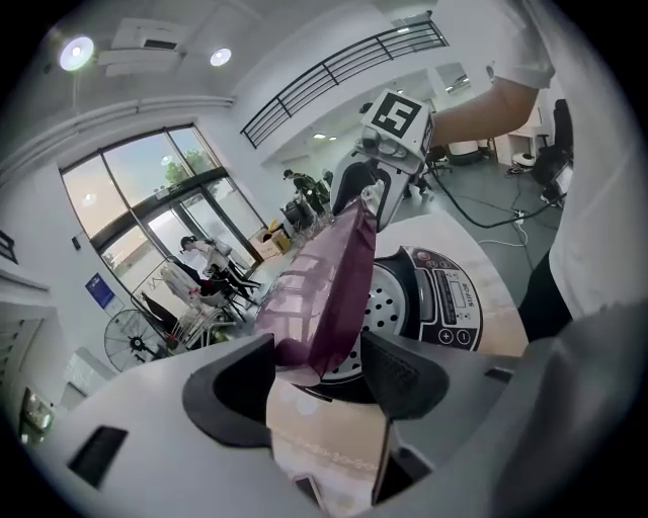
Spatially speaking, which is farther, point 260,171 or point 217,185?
point 260,171

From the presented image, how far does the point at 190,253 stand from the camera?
8.326 ft

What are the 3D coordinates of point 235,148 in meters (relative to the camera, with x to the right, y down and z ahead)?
(-2.478, -3.295, 3.582)

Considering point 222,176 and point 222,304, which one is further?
point 222,176

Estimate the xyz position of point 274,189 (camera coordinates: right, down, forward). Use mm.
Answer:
(-1468, -2309, 4678)

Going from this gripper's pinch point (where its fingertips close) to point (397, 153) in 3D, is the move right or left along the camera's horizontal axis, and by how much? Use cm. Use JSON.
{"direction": "right", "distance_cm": 9.5}

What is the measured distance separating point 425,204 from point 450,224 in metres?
2.34

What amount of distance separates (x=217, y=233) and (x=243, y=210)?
107.9 cm

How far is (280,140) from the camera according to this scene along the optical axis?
3795 millimetres

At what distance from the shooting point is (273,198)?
14.923ft

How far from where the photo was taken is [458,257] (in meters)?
0.39

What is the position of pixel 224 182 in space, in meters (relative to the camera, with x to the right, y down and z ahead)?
(-2.558, -2.075, 3.470)

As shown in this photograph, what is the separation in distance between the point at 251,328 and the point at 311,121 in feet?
16.24

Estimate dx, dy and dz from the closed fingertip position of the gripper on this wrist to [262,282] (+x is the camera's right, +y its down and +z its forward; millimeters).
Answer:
(-1189, 435, 2948)

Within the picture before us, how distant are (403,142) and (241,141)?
5702mm

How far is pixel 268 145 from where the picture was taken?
3974 mm

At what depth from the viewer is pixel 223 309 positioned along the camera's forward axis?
233.4cm

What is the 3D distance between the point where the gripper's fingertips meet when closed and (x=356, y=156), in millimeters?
235

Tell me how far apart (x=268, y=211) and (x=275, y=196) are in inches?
29.44

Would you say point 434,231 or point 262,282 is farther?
point 262,282

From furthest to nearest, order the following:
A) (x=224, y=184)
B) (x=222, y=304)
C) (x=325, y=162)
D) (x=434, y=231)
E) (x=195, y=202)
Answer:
(x=325, y=162) → (x=224, y=184) → (x=195, y=202) → (x=222, y=304) → (x=434, y=231)

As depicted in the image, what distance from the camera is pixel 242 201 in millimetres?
3890

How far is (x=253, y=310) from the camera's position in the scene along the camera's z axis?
233.2 cm

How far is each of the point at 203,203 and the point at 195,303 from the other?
2399 mm

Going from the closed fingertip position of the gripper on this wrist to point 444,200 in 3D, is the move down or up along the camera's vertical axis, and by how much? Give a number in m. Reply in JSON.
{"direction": "up", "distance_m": 1.062}

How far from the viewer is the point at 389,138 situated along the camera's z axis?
0.16 metres

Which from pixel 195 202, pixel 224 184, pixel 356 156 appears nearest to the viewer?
pixel 356 156
